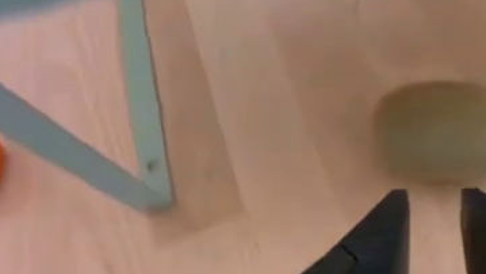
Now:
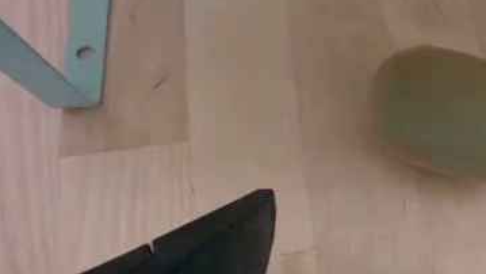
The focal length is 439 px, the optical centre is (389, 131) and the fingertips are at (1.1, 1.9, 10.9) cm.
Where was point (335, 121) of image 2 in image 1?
[354, 163]
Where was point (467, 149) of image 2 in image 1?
[462, 156]
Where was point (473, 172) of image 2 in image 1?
[473, 172]
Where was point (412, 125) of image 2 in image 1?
[412, 149]
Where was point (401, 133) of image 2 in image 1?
[407, 159]
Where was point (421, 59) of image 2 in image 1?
[403, 96]
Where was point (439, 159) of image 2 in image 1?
[442, 169]
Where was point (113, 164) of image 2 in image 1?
[194, 243]
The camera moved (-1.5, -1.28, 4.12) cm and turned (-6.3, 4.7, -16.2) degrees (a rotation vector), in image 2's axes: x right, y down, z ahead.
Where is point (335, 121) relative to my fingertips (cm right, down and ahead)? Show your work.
Match in image 1: (354, 163)
Lens distortion: small
Without the rotation = (354, 163) rotated by (6.3, -4.7, 16.2) degrees = (317, 99)
Shift in y = 99 − 121 = -22 px
Pixels from centre = 99 − 131 = -32 px
Depth = (focal length × move down − pixels from centre × move ahead) ÷ shift = (439 × (-1.28) − (-32) × 4.12) ÷ (-22) = (-561.92 − (-131.84)) ÷ (-22) = -430.08 ÷ (-22) = 19.5 cm
Right of the camera = (x − centre x) × depth ÷ focal length = (335 − 389) × 19.5 ÷ 439 = -2.4 cm
Down from the camera = (y − centre y) × depth ÷ focal length = (121 − 131) × 19.5 ÷ 439 = -0.4 cm
From the fingertips = (right, down, depth) − fingertips = (-2.4, -0.4, 19.5) − (1.1, 1.9, 10.9) = (-3.5, -2.3, 8.6) cm
Between the fingers? no
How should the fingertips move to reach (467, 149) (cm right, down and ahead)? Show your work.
Match in image 1: (462, 156)
Lens distortion: small
Without the rotation = (462, 156) rotated by (6.3, -4.7, 16.2) degrees = (423, 122)
Shift in x = 423 − 467 = -44 px
Pixels from centre = 423 − 389 = 34 px
Depth = (focal length × move right − pixels from centre × move ahead) ÷ shift = (439 × (-1.5) − 34 × 4.12) ÷ (-44) = (-658.5 − 140.08) ÷ (-44) = -798.58 ÷ (-44) = 18.1 cm
Right of the camera = (x − centre x) × depth ÷ focal length = (467 − 389) × 18.1 ÷ 439 = 3.2 cm
Down from the camera = (y − centre y) × depth ÷ focal length = (149 − 131) × 18.1 ÷ 439 = 0.7 cm
From the fingertips = (right, down, depth) − fingertips = (3.2, 0.7, 18.1) − (1.1, 1.9, 10.9) = (2.1, -1.2, 7.2) cm
Between the fingers? no
